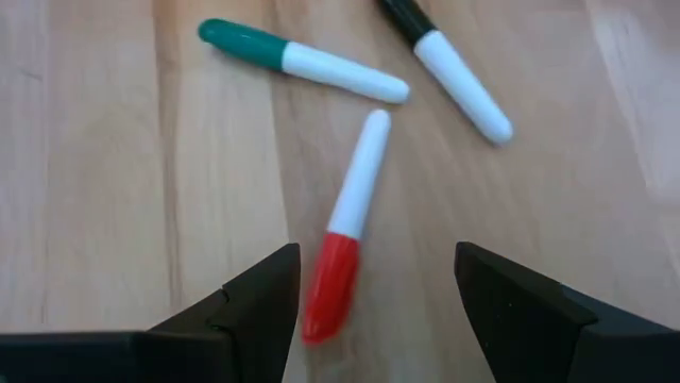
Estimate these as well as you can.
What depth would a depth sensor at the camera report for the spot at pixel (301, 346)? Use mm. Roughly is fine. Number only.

121

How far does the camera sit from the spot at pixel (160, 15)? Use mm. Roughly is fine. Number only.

150

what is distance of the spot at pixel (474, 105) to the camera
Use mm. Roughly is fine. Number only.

131

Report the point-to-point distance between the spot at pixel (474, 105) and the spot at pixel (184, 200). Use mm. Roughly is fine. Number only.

117

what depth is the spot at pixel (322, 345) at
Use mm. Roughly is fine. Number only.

121

